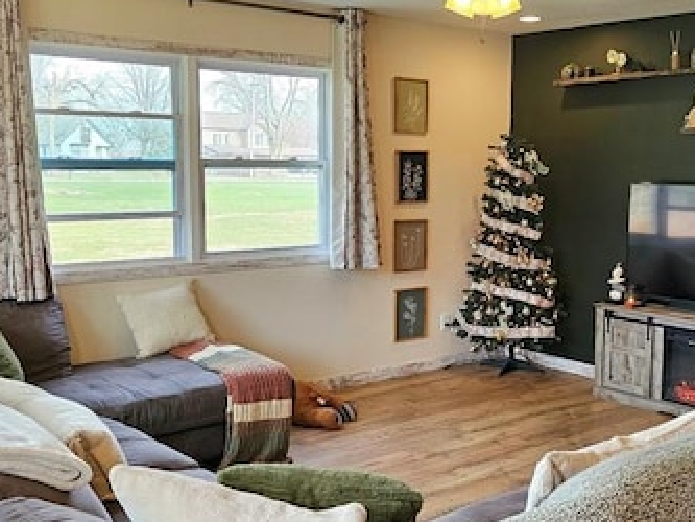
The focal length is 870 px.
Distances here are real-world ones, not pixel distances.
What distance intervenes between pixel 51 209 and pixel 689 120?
151 inches

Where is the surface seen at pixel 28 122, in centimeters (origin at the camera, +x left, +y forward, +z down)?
(159, 460, -70)

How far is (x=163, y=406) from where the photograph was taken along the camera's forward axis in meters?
4.15

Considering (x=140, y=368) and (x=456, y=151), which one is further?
(x=456, y=151)

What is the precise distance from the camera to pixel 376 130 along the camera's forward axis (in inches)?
233

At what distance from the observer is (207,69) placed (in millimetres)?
5295

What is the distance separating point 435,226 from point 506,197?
1.85ft

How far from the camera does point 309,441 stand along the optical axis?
4.84 meters

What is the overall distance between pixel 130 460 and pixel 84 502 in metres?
0.99

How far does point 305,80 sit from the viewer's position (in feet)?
18.8

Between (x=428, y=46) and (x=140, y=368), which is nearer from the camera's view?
(x=140, y=368)

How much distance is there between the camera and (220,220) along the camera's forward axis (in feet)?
17.9

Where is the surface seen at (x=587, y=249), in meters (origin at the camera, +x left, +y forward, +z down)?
(-1.76, 6.23, -0.08)

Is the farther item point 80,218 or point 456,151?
point 456,151

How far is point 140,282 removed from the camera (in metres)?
5.13

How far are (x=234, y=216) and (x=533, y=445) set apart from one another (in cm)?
229

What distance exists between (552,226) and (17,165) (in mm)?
3737

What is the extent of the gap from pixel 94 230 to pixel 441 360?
270cm

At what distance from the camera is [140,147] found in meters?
5.14

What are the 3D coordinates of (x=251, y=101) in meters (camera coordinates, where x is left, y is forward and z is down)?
(0.58, 5.50, -0.99)

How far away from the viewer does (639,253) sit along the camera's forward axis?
5587 mm
